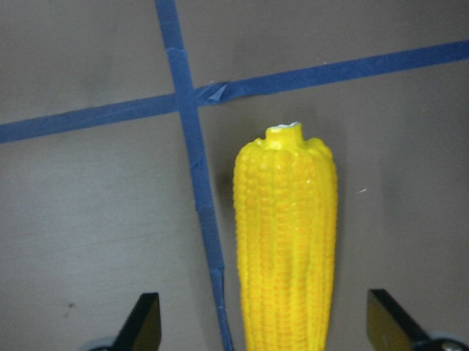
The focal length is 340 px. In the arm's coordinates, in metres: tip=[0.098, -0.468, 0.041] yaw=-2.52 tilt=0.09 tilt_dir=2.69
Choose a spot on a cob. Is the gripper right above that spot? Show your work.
Cob: pixel (286, 248)
Spot straight below the gripper: (259, 291)
Offset right in the image ≈ 0.012 m
Offset up in the image ≈ 0.025 m
Image right, in the arm's axes = (cos(yaw), sin(yaw)) = (cos(-2.52), sin(-2.52)) = (-0.813, -0.582)
Image up, in the arm's axes = (-sin(yaw), cos(yaw)) = (0.582, -0.813)
Move = offset right × image right + offset up × image up = 0.012 × (-0.813, -0.582) + 0.025 × (0.582, -0.813) = (0.005, -0.027) m
New position = tip + move = (0.098, -0.468) + (0.005, -0.027) = (0.103, -0.495) m
Length of the move = √(0.005² + (-0.027)²) = 0.027 m
Lined up (within 0.02 m)? 0.027 ≥ 0.02, so no
